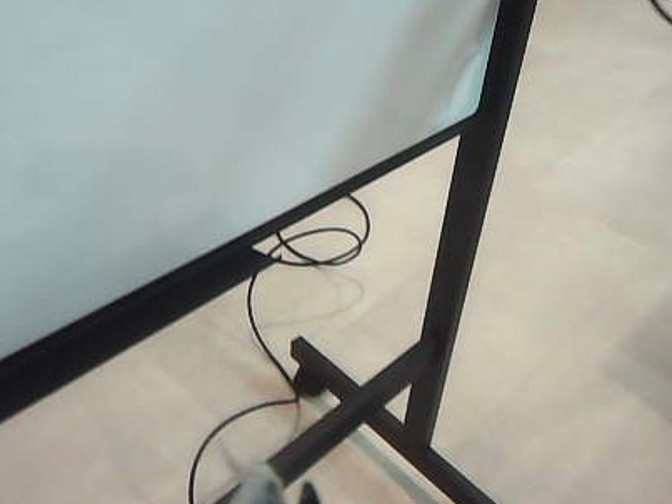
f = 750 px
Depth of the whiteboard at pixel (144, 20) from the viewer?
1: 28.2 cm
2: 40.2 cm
2
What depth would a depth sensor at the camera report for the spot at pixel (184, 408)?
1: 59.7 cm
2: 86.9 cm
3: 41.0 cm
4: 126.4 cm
4
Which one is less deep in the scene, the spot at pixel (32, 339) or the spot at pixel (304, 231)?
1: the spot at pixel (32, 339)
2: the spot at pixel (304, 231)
1
